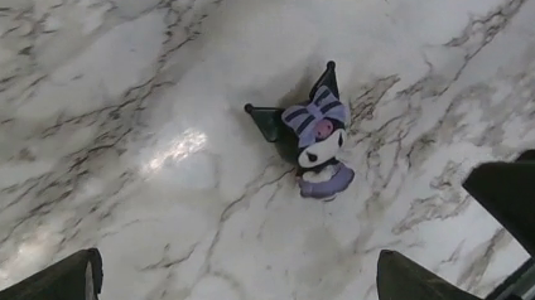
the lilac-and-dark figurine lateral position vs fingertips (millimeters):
right: 30
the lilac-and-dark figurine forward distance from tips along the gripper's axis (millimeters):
93
